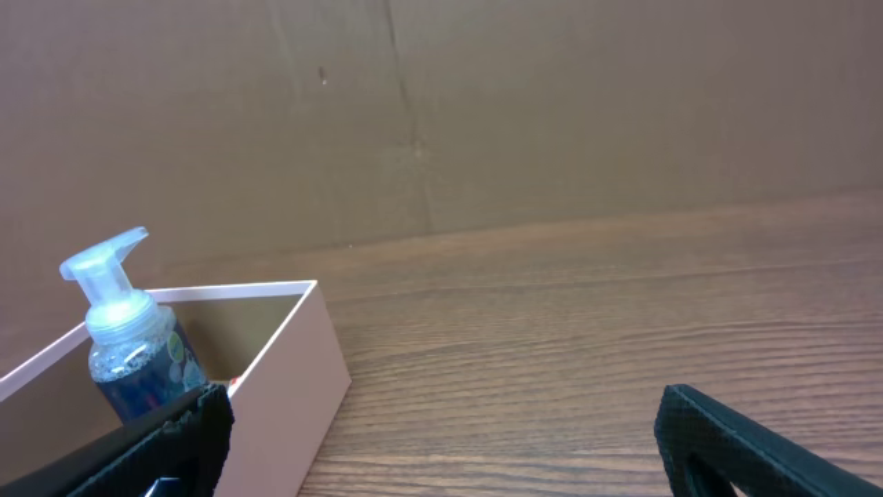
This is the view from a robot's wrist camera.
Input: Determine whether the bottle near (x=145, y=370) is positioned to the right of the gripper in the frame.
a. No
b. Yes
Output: a. No
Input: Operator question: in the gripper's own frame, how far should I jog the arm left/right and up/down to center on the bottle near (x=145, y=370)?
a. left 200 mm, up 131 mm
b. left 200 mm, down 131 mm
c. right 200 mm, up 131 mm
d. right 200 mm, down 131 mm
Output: b. left 200 mm, down 131 mm
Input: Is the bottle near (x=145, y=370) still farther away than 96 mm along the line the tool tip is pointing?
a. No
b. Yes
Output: b. Yes
